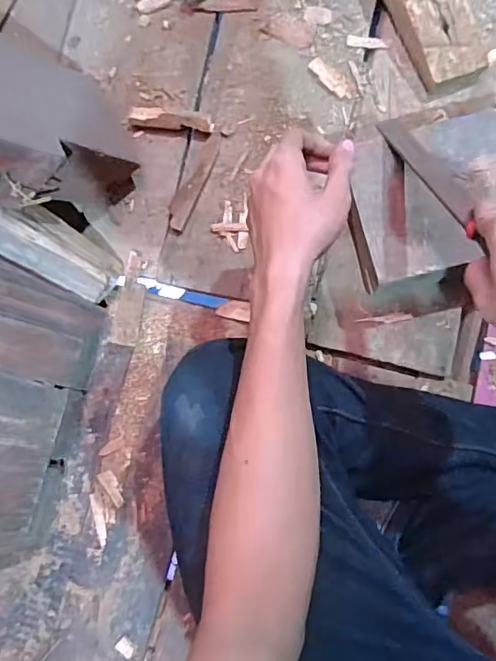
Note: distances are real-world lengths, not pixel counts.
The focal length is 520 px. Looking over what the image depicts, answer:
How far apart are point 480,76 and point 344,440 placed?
0.454m

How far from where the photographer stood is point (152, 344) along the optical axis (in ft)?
1.995

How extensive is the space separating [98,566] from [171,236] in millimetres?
390

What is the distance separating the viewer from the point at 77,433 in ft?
1.958

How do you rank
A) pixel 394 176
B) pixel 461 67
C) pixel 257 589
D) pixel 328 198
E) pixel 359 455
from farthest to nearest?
pixel 461 67 → pixel 394 176 → pixel 359 455 → pixel 328 198 → pixel 257 589

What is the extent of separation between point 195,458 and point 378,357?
0.258m

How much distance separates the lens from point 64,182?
21.61 inches

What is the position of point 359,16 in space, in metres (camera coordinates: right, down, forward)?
(0.136, -0.383, 0.630)

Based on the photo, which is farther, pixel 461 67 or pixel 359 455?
pixel 461 67

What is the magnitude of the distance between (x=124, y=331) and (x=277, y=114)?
319mm

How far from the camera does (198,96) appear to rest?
634 millimetres

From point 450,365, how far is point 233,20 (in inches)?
19.32

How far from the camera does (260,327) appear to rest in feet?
1.221

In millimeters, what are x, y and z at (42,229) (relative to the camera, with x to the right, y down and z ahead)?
(-210, -104, 529)

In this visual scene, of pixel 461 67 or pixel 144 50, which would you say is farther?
pixel 144 50

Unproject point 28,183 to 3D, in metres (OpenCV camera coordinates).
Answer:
(-0.202, -0.135, 0.475)

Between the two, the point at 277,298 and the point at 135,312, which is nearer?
the point at 277,298

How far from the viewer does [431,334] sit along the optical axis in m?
0.569

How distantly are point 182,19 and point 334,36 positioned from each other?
19.0 cm

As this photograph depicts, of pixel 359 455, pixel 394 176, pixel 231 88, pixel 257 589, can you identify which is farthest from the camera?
pixel 231 88

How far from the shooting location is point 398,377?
1.872 feet

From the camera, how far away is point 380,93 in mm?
611

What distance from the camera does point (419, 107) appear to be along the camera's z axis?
0.602 metres
